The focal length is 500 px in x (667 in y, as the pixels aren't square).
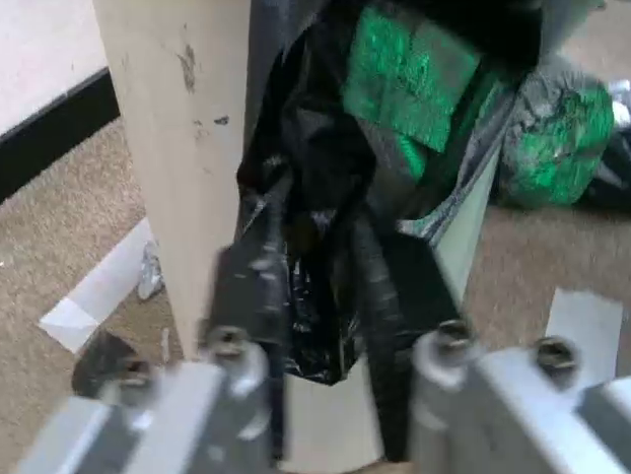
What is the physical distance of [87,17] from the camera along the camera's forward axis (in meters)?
0.56

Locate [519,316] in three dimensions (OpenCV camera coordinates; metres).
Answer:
(0.168, 0.048, 0.427)

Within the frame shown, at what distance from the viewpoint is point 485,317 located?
424 millimetres

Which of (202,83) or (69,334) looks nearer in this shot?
(202,83)

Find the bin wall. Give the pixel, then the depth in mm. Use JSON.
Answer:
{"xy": [167, 80], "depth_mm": 193}

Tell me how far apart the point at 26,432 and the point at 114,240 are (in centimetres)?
16.9

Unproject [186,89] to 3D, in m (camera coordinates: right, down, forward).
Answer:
(-0.051, -0.044, 0.192)

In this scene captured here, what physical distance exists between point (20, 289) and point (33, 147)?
0.15 meters

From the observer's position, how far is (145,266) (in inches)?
18.37

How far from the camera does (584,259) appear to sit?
471 mm

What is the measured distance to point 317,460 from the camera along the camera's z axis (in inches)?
12.33

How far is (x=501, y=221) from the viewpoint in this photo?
50.0 cm

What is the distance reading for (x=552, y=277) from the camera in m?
0.46

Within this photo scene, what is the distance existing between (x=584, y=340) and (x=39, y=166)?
55.9 centimetres

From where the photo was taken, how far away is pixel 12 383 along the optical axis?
386mm

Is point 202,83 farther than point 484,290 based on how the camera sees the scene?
No

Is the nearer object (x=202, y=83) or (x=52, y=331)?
(x=202, y=83)

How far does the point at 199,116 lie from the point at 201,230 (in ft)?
0.17
